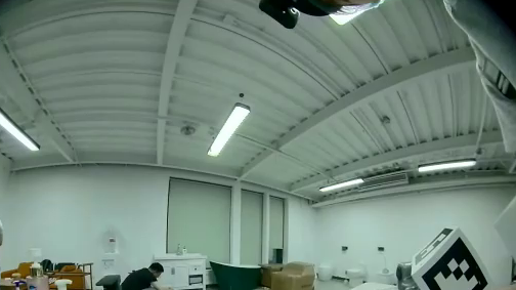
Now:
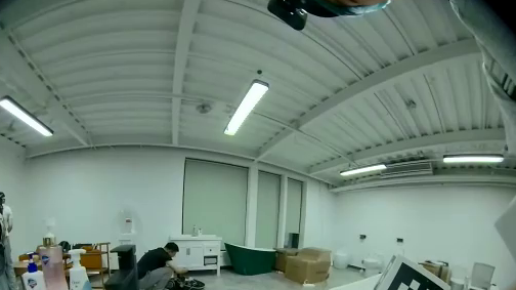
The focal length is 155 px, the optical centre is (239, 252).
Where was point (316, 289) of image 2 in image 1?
out of view
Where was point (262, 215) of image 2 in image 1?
[246, 233]
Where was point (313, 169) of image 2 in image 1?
[294, 186]
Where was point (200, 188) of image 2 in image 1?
[184, 206]
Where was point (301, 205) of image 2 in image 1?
[283, 221]
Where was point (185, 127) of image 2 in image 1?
[170, 148]
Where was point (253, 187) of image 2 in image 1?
[236, 205]
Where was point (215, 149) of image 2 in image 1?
[199, 169]
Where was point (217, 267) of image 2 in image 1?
[203, 286]
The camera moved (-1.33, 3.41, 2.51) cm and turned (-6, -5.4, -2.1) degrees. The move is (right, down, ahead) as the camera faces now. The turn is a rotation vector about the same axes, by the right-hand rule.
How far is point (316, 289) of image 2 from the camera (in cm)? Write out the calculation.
Same point in image 1: out of view, so can't triangulate
Estimated depth ≈ 271.6 cm
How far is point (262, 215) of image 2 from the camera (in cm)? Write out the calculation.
Same point in image 1: (246, 233)
Lens distortion: small
Without the rotation = (246, 233) rotated by (6, 5.4, 2.1) degrees = (262, 217)
Parallax in y = 217 - 215 = 2 px, too small to triangulate
Estimated depth ≈ 405.7 cm
